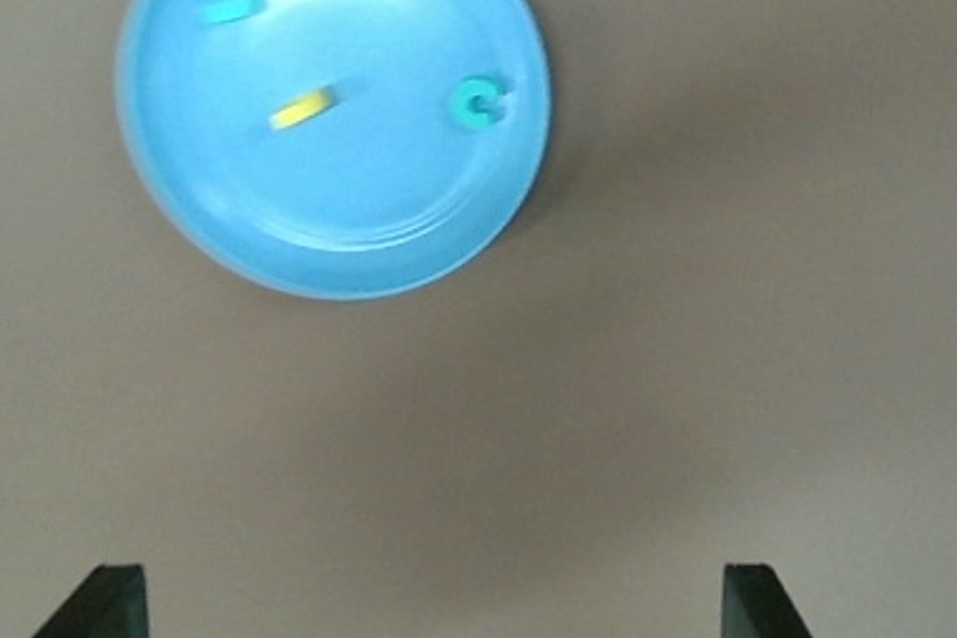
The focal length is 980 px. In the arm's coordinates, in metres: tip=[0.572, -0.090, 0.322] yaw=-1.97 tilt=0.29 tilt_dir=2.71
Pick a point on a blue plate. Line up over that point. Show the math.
Blue plate: at (332, 69)
Going straight down, the gripper lands at: (482, 97)
Error right in the image: about -0.071 m
Error up in the image: about 0.014 m
Image right, in the arm's axes = (cos(yaw), sin(yaw)) = (cos(-1.97), sin(-1.97)) = (-0.389, -0.921)
Image up, in the arm's axes = (-sin(yaw), cos(yaw)) = (0.921, -0.389)
Move = error right * image right + error up * image up = -0.071 * (-0.389, -0.921) + 0.014 * (0.921, -0.389) = (0.041, 0.060) m
New position = tip + move = (0.572, -0.090) + (0.041, 0.060) = (0.613, -0.030) m
Distance to move = sqrt(0.041^2 + 0.060^2) = 0.073 m
Lined up to begin with (within 0.02 m)? 0.073 >= 0.02, so no
